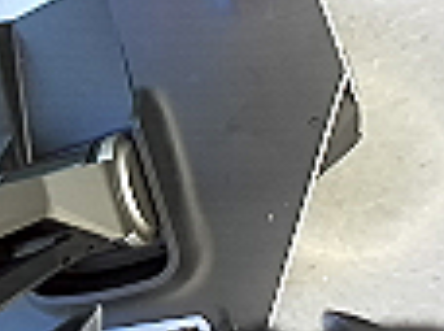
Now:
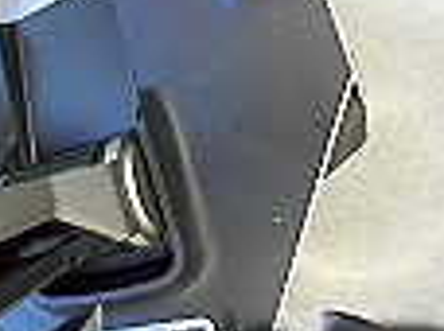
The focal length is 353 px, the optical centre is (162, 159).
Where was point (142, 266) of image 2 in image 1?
[135, 266]
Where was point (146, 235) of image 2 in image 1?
[141, 235]
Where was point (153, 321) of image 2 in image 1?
[145, 321]
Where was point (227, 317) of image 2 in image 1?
[223, 316]
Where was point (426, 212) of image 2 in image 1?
[419, 206]
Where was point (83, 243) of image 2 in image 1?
[76, 243]
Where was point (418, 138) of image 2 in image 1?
[411, 132]
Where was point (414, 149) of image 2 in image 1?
[407, 144]
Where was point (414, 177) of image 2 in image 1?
[407, 171]
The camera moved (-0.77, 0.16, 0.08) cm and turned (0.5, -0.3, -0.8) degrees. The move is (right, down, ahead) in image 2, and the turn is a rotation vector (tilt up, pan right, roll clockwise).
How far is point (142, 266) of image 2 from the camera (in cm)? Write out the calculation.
In image 1: (135, 266)
Lens distortion: small
Corrected for the turn = (135, 266) rotated by (-0.5, 0.3, 0.8) degrees = (135, 269)
Parallax in x = 135 - 142 = -7 px, too small to triangulate
Depth by eye ≈ 41.0 cm
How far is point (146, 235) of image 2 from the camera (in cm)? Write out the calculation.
In image 1: (141, 235)
Lens distortion: small
Corrected for the turn = (141, 235) rotated by (-0.5, 0.3, 0.8) degrees = (142, 238)
Parallax in x = 142 - 146 = -4 px, too small to triangulate
Depth by eye ≈ 34.9 cm
